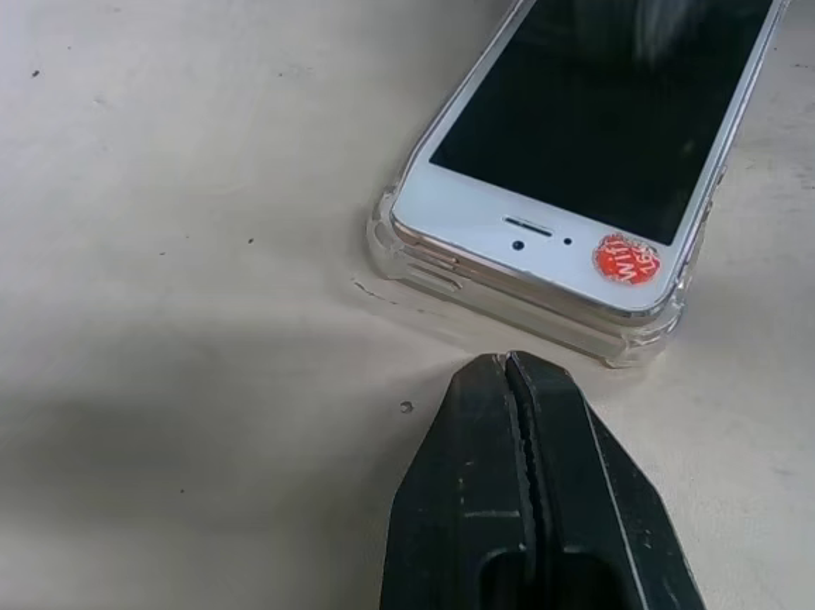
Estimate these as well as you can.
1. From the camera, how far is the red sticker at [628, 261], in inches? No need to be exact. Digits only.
4
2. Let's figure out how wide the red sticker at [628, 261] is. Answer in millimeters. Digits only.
12
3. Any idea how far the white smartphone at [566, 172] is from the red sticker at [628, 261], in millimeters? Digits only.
23
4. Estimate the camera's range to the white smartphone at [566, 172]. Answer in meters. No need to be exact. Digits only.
0.11
